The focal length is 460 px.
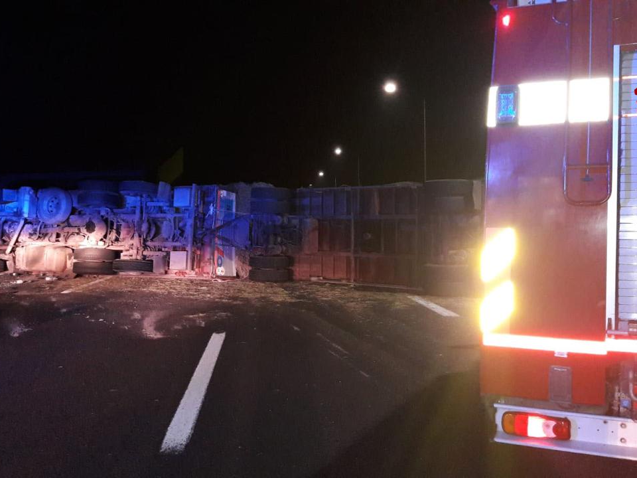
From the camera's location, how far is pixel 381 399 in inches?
187

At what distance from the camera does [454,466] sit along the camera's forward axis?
3.39 m

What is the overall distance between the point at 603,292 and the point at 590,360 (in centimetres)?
41

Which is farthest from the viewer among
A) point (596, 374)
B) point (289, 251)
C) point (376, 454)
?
point (289, 251)

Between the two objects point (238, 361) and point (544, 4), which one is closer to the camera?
point (544, 4)

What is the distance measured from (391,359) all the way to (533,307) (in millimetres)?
3730

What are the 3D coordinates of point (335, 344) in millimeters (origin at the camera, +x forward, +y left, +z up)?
(7085, -267, -1617)

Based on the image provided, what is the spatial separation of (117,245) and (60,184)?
26.2ft

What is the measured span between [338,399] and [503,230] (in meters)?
2.77

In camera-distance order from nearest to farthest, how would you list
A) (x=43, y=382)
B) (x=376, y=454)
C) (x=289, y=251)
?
(x=376, y=454) < (x=43, y=382) < (x=289, y=251)

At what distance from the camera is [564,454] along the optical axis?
11.7ft

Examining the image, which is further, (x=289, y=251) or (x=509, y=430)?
(x=289, y=251)

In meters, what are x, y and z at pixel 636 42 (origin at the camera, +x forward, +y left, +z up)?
(2.65, -1.89, 1.17)

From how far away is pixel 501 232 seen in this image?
2806mm

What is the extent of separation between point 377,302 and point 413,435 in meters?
7.11

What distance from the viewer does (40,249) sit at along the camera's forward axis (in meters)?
15.9

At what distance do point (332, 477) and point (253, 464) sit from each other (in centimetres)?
62

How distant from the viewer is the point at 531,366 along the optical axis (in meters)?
2.71

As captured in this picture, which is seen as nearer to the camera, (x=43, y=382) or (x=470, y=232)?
(x=43, y=382)

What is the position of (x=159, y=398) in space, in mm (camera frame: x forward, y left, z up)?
(4849, 1633, -1647)

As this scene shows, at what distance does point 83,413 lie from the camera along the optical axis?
4451mm

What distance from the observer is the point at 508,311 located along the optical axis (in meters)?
2.78

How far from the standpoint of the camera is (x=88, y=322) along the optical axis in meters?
8.68
